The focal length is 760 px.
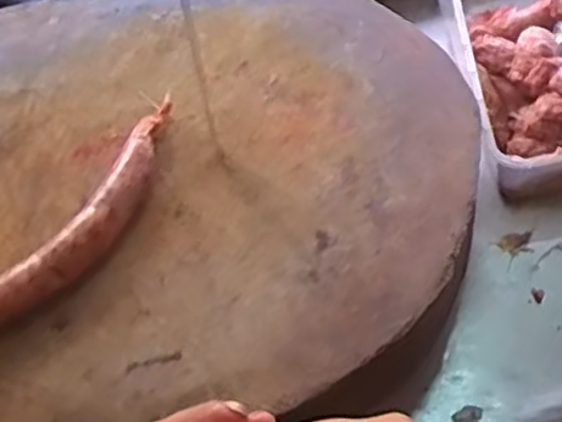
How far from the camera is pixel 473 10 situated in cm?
66.5

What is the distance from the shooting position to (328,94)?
1.814ft

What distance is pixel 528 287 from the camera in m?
0.56

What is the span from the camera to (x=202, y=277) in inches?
19.56

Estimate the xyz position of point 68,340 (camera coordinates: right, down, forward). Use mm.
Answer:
(-125, 77, 489)

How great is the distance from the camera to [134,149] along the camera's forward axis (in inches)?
20.61

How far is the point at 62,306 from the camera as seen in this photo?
496 mm

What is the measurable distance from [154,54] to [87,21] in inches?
2.71

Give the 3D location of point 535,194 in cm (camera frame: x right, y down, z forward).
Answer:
(19.9, -1.3, 57.7)

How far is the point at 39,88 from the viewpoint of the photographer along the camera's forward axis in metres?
0.59

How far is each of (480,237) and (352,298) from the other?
156 millimetres

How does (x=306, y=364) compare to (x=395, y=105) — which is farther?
(x=395, y=105)

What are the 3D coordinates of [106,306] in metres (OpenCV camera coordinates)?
(-0.106, 0.058, 0.498)

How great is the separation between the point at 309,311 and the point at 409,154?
12.9 cm

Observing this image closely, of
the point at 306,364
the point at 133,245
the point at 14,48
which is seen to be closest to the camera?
the point at 306,364

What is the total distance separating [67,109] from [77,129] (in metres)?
0.02

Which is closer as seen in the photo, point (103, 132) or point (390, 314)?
point (390, 314)

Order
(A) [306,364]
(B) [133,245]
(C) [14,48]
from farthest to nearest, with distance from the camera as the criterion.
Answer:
(C) [14,48]
(B) [133,245]
(A) [306,364]

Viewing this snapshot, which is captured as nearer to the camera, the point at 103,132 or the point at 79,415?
the point at 79,415

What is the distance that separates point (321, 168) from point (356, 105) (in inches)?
2.28

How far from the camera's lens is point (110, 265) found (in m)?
0.51

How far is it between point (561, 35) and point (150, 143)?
1.099ft

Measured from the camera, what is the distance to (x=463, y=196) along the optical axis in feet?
1.64
